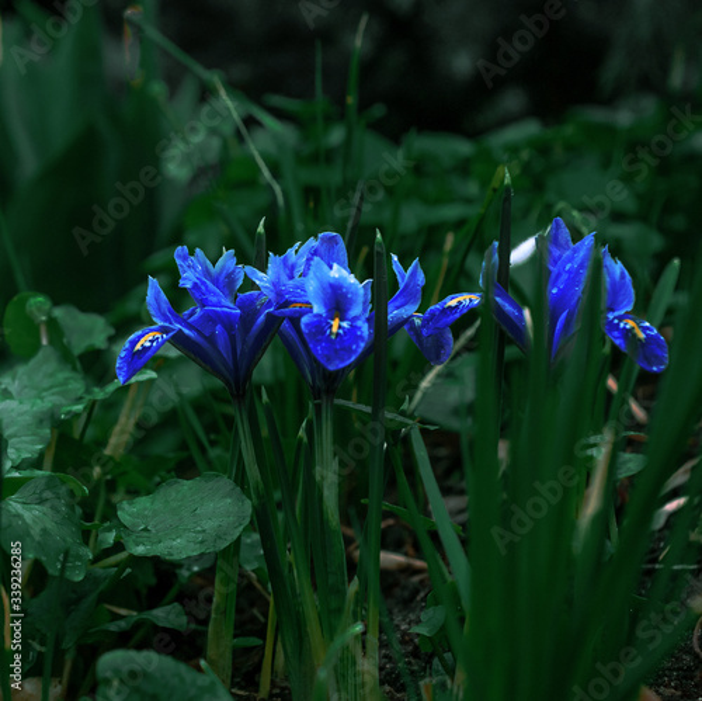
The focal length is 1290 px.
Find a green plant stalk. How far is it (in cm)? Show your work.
Location: (375, 457)
Endpoints: (375, 689), (379, 233)
Size in the image = √((379 − 375)² + (689 − 233)²) = 456 px
Physical size ≈ 15.8 cm
Depth = focal length × physical size ÷ size in the image = 1290 × 15.8 ÷ 456 = 44.7 cm
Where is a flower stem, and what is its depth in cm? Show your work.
Location: (275, 565)
Endpoints: (236, 396), (306, 697)
Size in the image = √((306 − 236)² + (697 − 396)²) = 309 px
Physical size ≈ 11.3 cm
Depth = focal length × physical size ÷ size in the image = 1290 × 11.3 ÷ 309 = 47.2 cm
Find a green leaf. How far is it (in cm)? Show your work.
Location: (184, 517)
Endpoints: (121, 531), (250, 503)
Size in the image = √((250 − 121)² + (531 − 503)²) = 132 px
Physical size ≈ 4.9 cm
Depth = focal length × physical size ÷ size in the image = 1290 × 4.9 ÷ 132 = 47.9 cm
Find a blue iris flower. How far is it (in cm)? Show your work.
Location: (572, 295)
Endpoints: (492, 253), (667, 349)
Size in the image = √((667 − 492)² + (349 − 253)²) = 200 px
Physical size ≈ 7.2 cm
Depth = focal length × physical size ÷ size in the image = 1290 × 7.2 ÷ 200 = 46.4 cm
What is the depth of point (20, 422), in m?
0.528
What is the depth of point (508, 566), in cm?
39.6
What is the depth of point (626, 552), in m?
0.394
